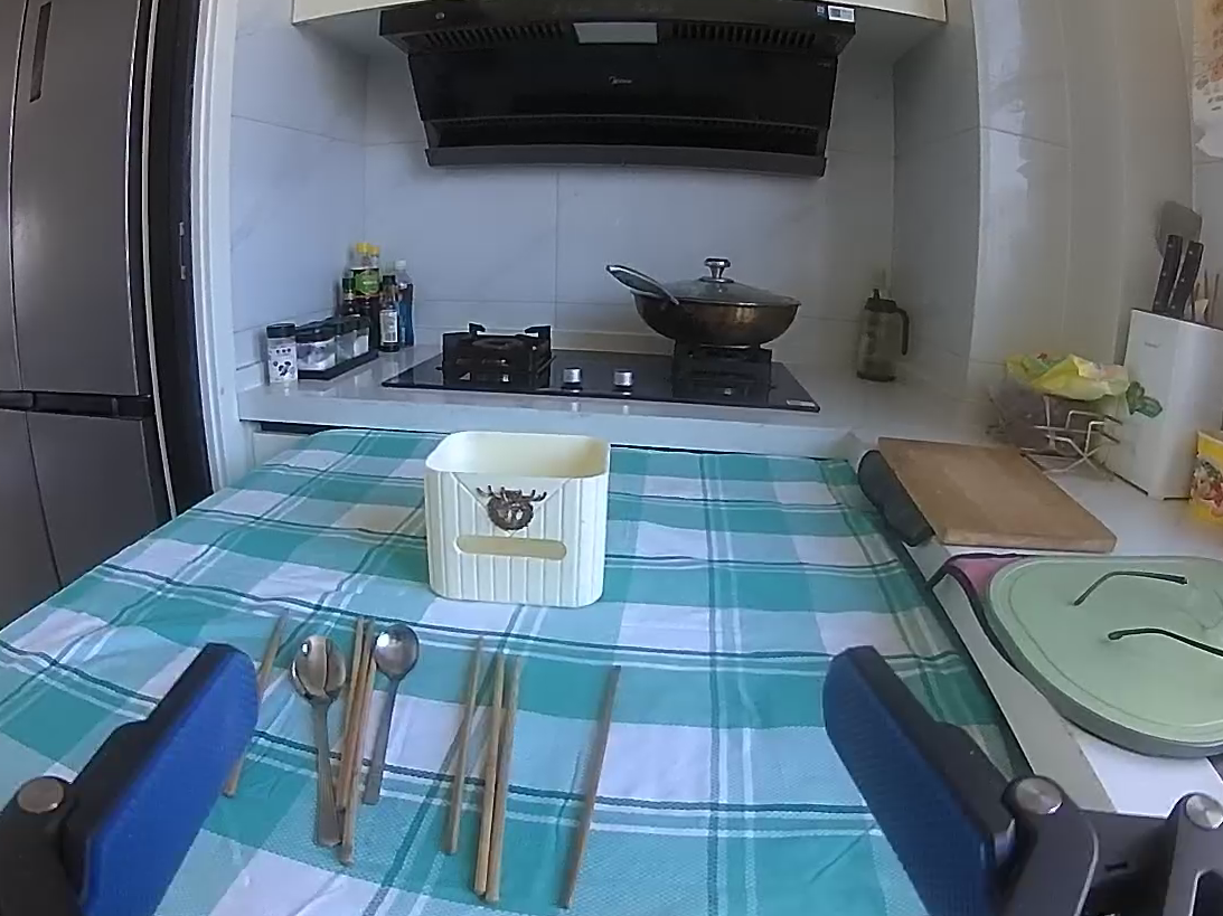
[request] Report the depth value at the grey fridge seen at (43, 81).
1: 9407 mm 2: 4455 mm 3: 999 mm 4: 2110 mm
[reply] 3: 999 mm
[request] Could you tell me the width of the cream utensil holder seen at (515, 506)?
1: 35 mm 2: 326 mm 3: 156 mm 4: 74 mm
[reply] 3: 156 mm
[request] Work out which of the green lid seen at (1106, 677) and the wok seen at (714, 309) is closer to the camera.
1: the green lid 2: the wok
[reply] 1: the green lid
[request] If you measured straight from the grey fridge seen at (43, 81) to the wok seen at (714, 309) with a ruler, what would you get?
1: 698 mm 2: 2927 mm 3: 1429 mm
[reply] 3: 1429 mm
